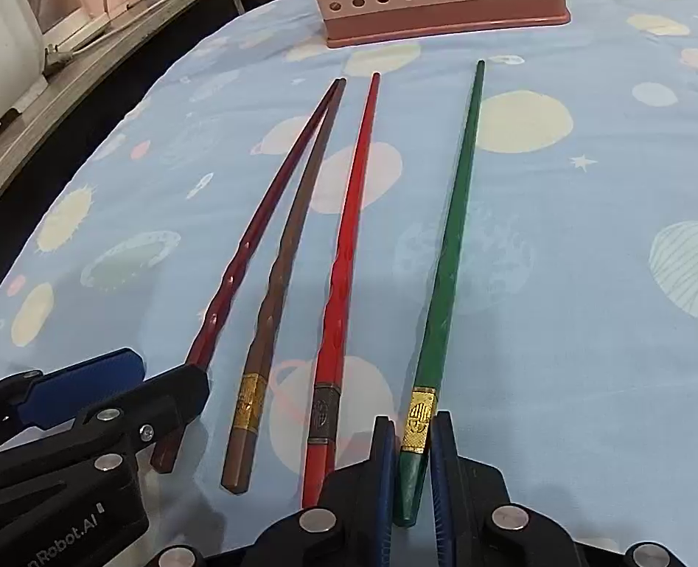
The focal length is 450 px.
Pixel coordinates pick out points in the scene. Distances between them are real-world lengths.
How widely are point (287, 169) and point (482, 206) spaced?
10.3 centimetres

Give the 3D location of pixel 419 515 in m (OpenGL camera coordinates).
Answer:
(0.018, -0.062, -0.110)

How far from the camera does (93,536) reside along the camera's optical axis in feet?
0.239

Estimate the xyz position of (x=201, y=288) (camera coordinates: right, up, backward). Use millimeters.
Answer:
(-65, -1, -195)

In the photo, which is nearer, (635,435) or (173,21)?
(635,435)

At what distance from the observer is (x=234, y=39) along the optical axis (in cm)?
42.9

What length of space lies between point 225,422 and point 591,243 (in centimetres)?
14.2

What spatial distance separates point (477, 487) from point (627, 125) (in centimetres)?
18.1

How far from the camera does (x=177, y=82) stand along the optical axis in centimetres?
39.6

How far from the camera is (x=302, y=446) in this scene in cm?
13.4

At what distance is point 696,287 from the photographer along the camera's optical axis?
0.120 metres

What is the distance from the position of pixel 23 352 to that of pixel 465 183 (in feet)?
0.855

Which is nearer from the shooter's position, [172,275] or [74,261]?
[172,275]

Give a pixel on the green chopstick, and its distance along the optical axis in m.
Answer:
[449, 259], 0.158 m

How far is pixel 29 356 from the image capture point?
0.218m

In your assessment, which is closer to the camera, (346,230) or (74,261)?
(346,230)

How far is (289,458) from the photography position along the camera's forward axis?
0.438 feet

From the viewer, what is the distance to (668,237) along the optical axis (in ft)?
0.442
